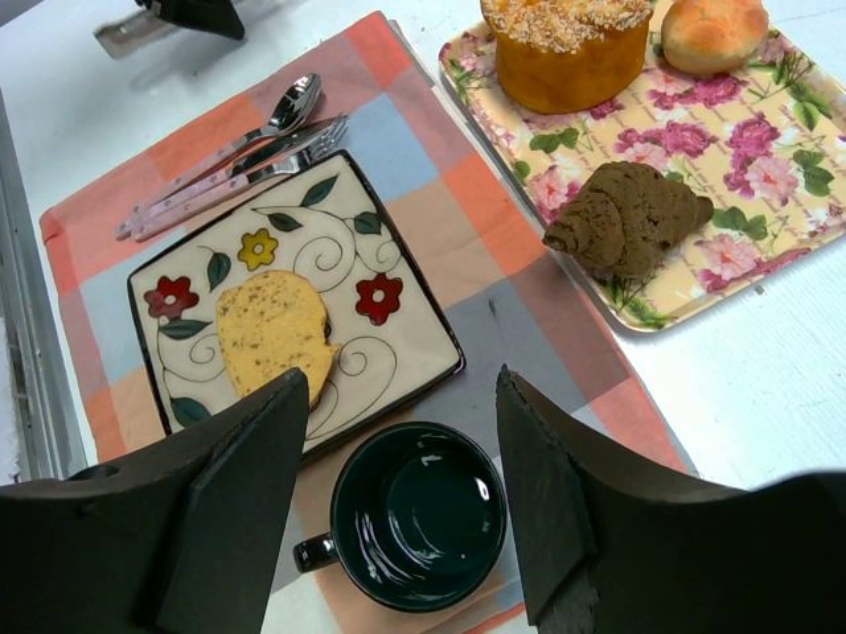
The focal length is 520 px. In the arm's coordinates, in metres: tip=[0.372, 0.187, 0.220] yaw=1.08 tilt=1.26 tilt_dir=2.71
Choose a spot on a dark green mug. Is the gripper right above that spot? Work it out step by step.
Dark green mug: pixel (418, 514)
Spot straight below the gripper: (457, 442)
Offset right in the image ≈ -0.034 m
Offset up in the image ≈ -0.034 m
Image right, in the arm's axes = (cos(yaw), sin(yaw)) = (cos(1.08), sin(1.08)) = (0.471, 0.882)
Image up, in the arm's axes = (-sin(yaw), cos(yaw)) = (-0.882, 0.471)
Move = offset right × image right + offset up × image up = -0.034 × (0.471, 0.882) + (-0.034) × (-0.882, 0.471) = (0.014, -0.046) m
Goal = tip + move = (0.372, 0.187) + (0.014, -0.046) = (0.386, 0.141) m
Length of the move = √(0.014² + (-0.046)²) = 0.048 m
Lined up (within 0.02 m)? 0.048 ≥ 0.02, so no
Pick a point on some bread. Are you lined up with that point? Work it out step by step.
Bread: pixel (569, 53)
Spot straight below the gripper: (457, 442)
Offset right in the image ≈ 0.078 m
Offset up in the image ≈ 0.250 m
Image right, in the arm's axes = (cos(yaw), sin(yaw)) = (cos(1.08), sin(1.08)) = (0.471, 0.882)
Image up, in the arm's axes = (-sin(yaw), cos(yaw)) = (-0.882, 0.471)
Move = offset right × image right + offset up × image up = 0.078 × (0.471, 0.882) + 0.250 × (-0.882, 0.471) = (-0.184, 0.187) m
Goal = tip + move = (0.372, 0.187) + (-0.184, 0.187) = (0.188, 0.374) m
Length of the move = √((-0.184)² + 0.187²) = 0.262 m
Lined up (within 0.02 m)? 0.262 ≥ 0.02, so no
